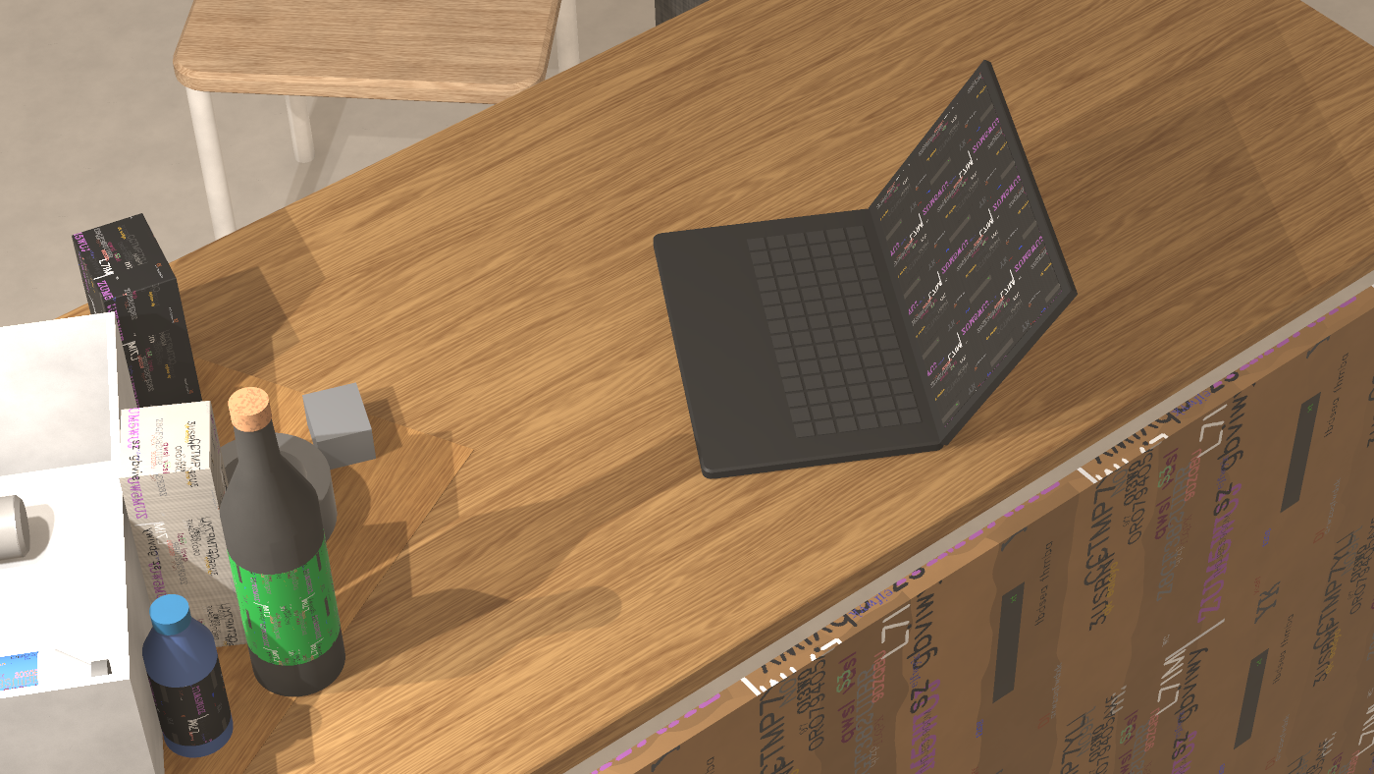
Prompt: I'd like the distance from the camera to the box at 140,308. (in m) Round it.
Response: 2.3

Prompt: How far does pixel 932,182 lie from the point of view of this shot, in m? Round it.
Response: 2.5

Prompt: From this vantage point, how far off is the bottle at 279,559, in m? Round it.
Response: 2.1

Prompt: Find the difference in distance from the camera, pixel 858,321 versus pixel 273,620. (in m) Round it.
Response: 0.3

Prompt: What's the camera depth reading for the block at 340,425, in m? Round it.
Response: 2.3

Prompt: Need depth of pixel 303,458 from the camera. (in m) Round it.
Response: 2.3

Prompt: Check: pixel 115,638 nearer than 3.8 meters to camera? True or false?
Response: true

